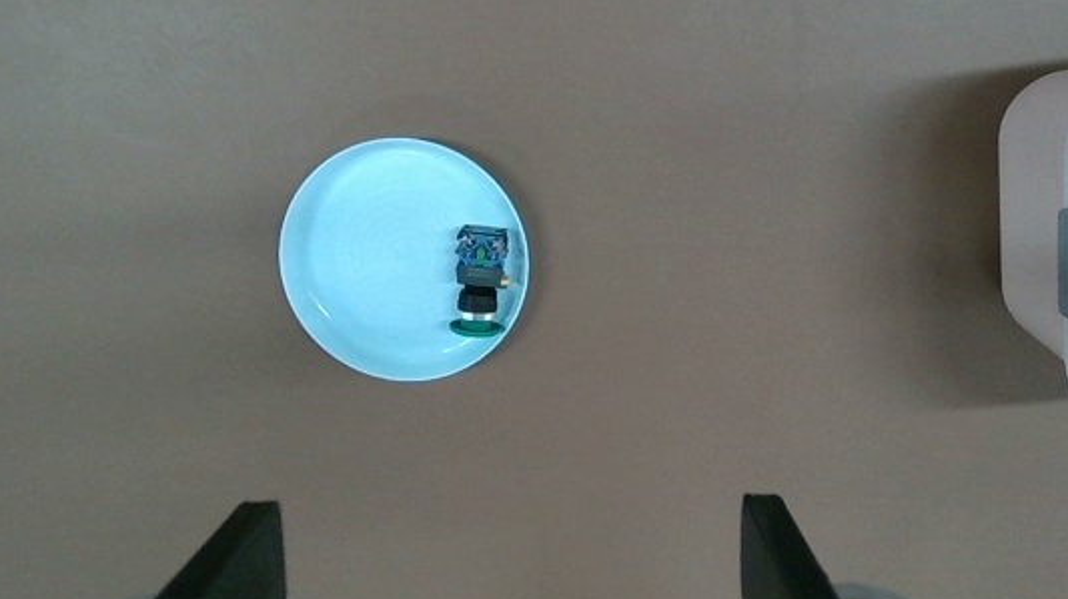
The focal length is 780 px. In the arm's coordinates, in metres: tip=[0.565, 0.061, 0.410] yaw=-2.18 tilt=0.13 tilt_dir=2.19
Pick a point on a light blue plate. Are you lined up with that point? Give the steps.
Light blue plate: pixel (373, 219)
Spot straight below the gripper: (575, 185)
Error right in the picture ≈ -0.151 m
Error up in the picture ≈ -0.023 m
Picture right, in the arm's axes = (cos(yaw), sin(yaw)) = (cos(-2.18), sin(-2.18)) = (-0.572, -0.820)
Picture up, in the arm's axes = (-sin(yaw), cos(yaw)) = (0.820, -0.572)
Move = error right × picture right + error up × picture up = -0.151 × (-0.572, -0.820) + (-0.023) × (0.820, -0.572) = (0.068, 0.137) m
Target = tip + move = (0.565, 0.061) + (0.068, 0.137) = (0.633, 0.198) m
Distance to move = √(0.068² + 0.137²) = 0.153 m
Lined up (within 0.02 m)? 0.153 ≥ 0.02, so no
